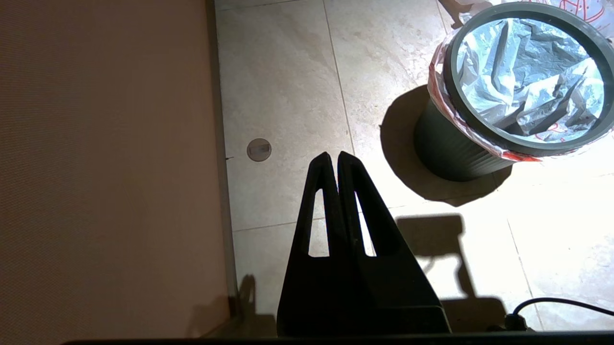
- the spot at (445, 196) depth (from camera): 71 centimetres
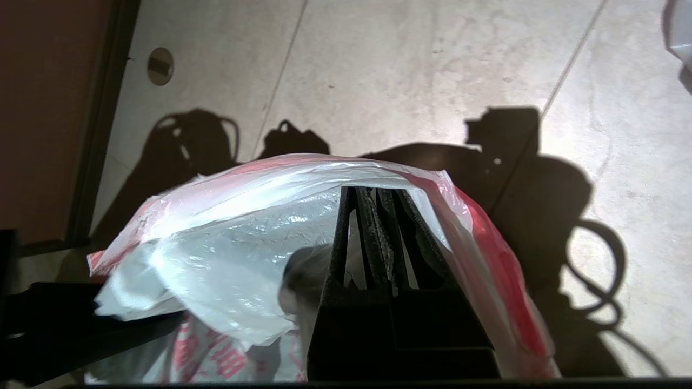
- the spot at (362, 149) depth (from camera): 42 centimetres
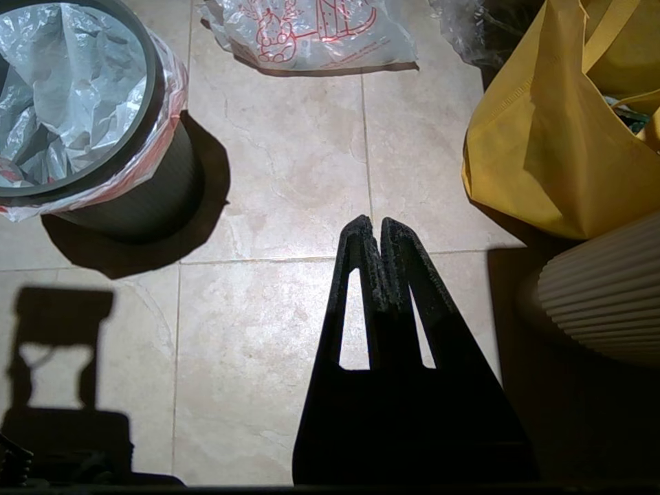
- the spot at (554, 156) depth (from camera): 55 centimetres
